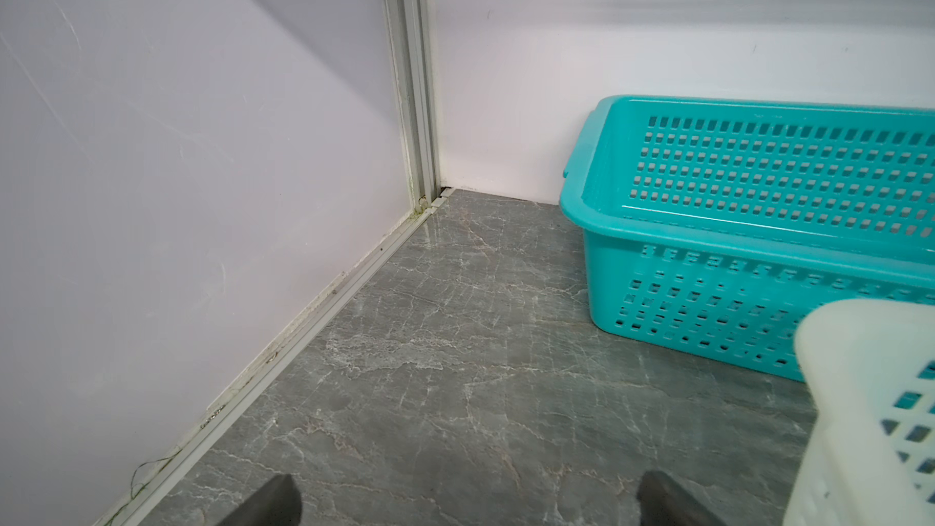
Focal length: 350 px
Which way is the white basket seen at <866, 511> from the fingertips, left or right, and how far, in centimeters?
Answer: 10.0 cm to the right
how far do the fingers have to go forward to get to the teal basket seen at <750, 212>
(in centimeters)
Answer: 28.6 cm
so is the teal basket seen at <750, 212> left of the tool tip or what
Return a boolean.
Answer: false
